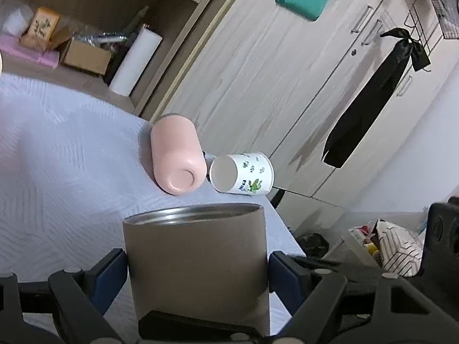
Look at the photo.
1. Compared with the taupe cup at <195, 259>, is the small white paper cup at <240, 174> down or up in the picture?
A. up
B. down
A.
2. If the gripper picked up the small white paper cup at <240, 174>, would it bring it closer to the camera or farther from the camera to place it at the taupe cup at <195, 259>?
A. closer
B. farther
A.
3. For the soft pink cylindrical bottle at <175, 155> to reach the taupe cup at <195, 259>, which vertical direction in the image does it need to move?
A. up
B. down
B.
